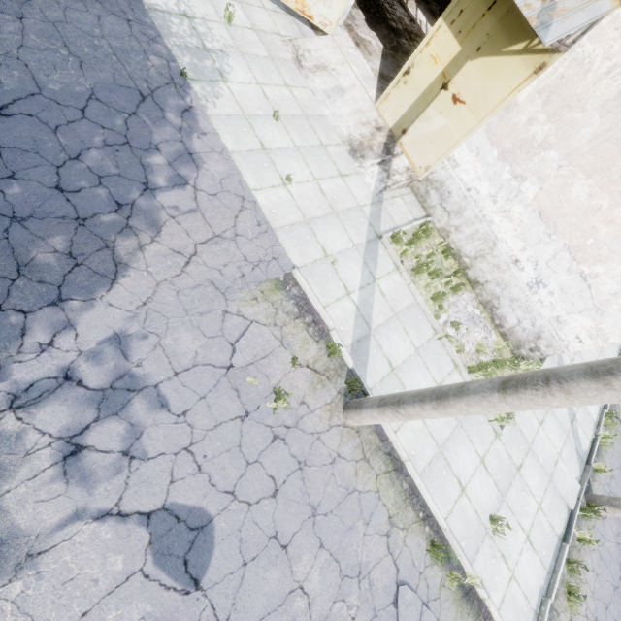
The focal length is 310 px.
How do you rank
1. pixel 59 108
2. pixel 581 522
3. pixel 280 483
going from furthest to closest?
pixel 581 522 → pixel 59 108 → pixel 280 483

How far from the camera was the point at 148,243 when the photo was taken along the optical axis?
209 inches

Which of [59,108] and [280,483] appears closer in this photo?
[280,483]

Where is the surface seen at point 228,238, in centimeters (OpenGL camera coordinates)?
(-161, 142, -611)

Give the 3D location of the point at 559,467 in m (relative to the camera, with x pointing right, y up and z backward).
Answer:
(7.08, -4.46, -8.84)

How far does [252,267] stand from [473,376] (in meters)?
6.49

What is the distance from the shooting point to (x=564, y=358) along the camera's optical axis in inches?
444

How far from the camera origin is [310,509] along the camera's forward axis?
5098 mm

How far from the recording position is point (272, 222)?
6781 millimetres

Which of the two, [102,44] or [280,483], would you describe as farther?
[102,44]

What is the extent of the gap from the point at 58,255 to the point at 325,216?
5.34 metres

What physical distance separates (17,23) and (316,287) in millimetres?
7139

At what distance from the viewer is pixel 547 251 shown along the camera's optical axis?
8.04 metres

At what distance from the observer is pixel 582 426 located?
10.3m

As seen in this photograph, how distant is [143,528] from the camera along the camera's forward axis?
158 inches

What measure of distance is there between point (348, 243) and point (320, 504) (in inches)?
221

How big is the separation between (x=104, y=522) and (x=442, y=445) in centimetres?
638

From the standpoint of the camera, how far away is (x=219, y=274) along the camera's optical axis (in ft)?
18.9

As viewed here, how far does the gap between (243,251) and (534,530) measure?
9.43m

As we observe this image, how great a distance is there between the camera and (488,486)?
7.24 meters

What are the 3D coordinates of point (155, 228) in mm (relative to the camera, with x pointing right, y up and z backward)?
(-2718, 1440, -5453)

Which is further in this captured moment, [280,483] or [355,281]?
[355,281]

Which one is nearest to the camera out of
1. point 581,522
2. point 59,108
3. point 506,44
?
point 59,108
